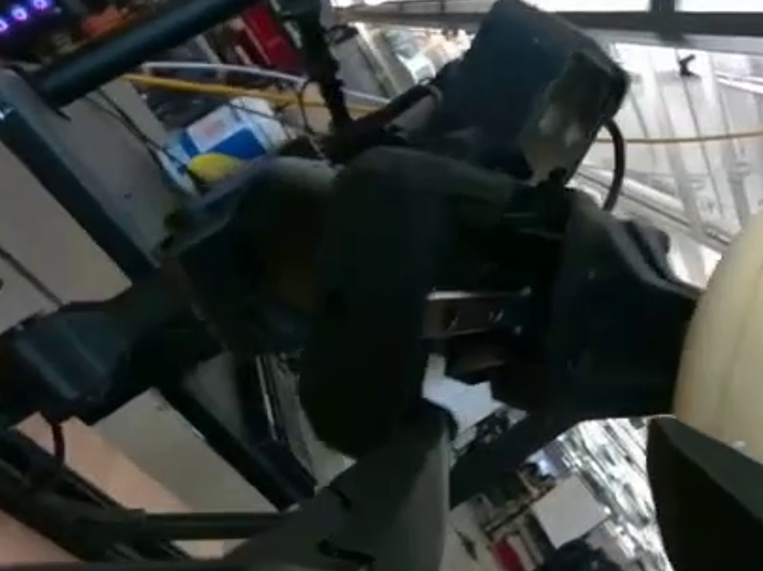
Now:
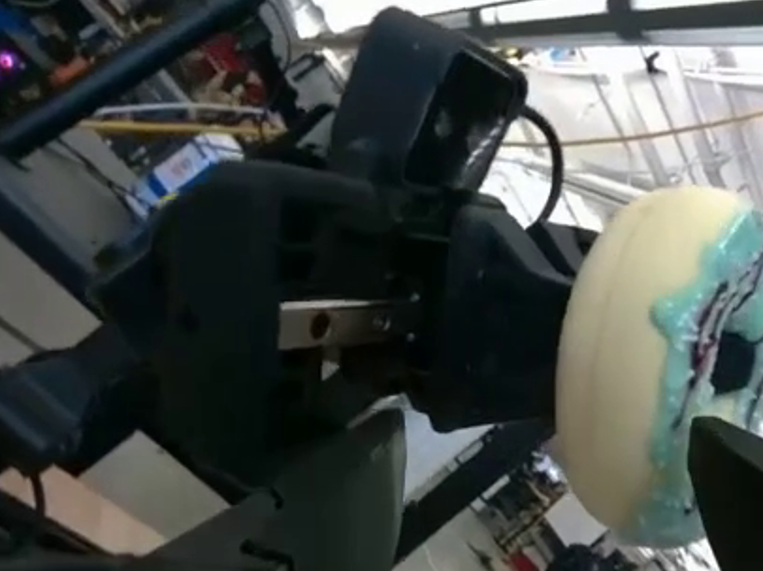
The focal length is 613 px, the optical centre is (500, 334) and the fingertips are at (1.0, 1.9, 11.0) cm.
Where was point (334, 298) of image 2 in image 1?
[459, 289]
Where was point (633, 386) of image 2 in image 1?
out of view
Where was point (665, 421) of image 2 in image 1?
out of view
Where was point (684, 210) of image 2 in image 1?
out of view
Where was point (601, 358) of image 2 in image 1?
[736, 373]
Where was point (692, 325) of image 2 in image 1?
out of view
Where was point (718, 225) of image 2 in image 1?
out of view
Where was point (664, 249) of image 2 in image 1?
out of view
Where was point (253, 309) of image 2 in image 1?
[406, 300]
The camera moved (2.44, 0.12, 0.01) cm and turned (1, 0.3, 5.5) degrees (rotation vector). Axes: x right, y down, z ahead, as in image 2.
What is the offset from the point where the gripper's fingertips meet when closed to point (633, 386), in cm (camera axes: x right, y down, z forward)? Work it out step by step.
Match in image 1: out of view, so can't triangulate
Estimated depth ≈ 11.3 cm
Right of the camera = (x - centre x) * depth / focal length = (633 - 500) * 11.3 / 613 = 2.5 cm
Down from the camera = (y - centre y) * depth / focal length = (386 - 334) * 11.3 / 613 = 1.0 cm
From the fingertips = (right, down, depth) - fingertips = (2.5, 1.0, 11.3) - (1.0, 1.9, 11.0) = (1.5, -0.9, 0.3) cm
Would closing now pinch that exact spot? maybe
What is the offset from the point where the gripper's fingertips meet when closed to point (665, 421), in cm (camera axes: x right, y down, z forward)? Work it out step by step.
Match in image 1: out of view, so can't triangulate
Estimated depth ≈ 11.5 cm
Right of the camera = (x - centre x) * depth / focal length = (665 - 500) * 11.5 / 613 = 3.1 cm
Down from the camera = (y - centre y) * depth / focal length = (421 - 334) * 11.5 / 613 = 1.6 cm
From the fingertips = (right, down, depth) - fingertips = (3.1, 1.6, 11.5) - (1.0, 1.9, 11.0) = (2.1, -0.3, 0.5) cm
Would closing now pinch that exact spot? maybe
